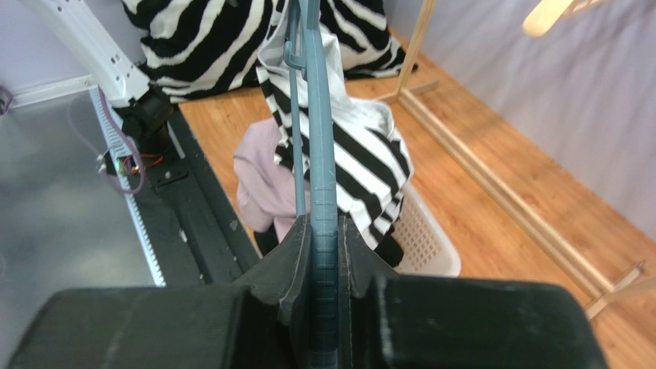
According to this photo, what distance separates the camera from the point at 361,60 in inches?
33.62

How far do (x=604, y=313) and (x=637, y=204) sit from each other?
261 millimetres

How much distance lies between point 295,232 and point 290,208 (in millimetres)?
299

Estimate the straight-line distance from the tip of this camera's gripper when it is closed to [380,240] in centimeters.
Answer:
28.0

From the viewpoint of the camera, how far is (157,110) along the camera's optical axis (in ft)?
1.918

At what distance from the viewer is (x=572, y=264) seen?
610mm

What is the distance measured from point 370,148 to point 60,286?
0.526 metres

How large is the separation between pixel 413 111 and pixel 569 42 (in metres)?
0.337

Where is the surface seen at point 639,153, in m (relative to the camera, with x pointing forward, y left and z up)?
(0.639, -0.617, 0.058)

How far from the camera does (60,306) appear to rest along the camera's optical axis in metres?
0.034

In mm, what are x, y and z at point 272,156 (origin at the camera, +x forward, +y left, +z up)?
(445, 69, 36)

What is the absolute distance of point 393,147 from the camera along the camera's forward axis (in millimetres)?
413

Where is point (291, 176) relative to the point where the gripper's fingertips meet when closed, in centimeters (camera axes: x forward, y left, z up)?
(28.2, 4.2, 2.7)

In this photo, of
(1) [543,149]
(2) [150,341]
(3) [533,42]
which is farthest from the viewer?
(1) [543,149]

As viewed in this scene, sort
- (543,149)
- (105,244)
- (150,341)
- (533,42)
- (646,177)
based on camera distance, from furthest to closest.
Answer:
(543,149)
(533,42)
(646,177)
(105,244)
(150,341)

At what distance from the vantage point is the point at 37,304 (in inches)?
19.56

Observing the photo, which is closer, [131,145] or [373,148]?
[373,148]

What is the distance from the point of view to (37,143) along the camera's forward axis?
0.673m

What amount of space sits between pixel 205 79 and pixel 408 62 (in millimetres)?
472

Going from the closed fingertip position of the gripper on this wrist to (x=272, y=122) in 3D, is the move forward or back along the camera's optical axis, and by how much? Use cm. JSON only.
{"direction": "forward", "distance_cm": 31.1}

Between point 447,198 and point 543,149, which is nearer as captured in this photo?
point 447,198

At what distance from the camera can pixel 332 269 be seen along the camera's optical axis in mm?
86

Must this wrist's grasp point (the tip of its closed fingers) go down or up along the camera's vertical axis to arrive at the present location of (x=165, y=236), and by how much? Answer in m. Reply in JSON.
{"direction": "down", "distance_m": 0.076}

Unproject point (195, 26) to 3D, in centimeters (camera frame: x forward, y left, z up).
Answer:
(68.5, 26.8, 32.8)

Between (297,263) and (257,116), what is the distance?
0.729 meters

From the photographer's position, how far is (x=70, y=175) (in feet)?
2.091

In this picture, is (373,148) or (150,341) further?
(373,148)
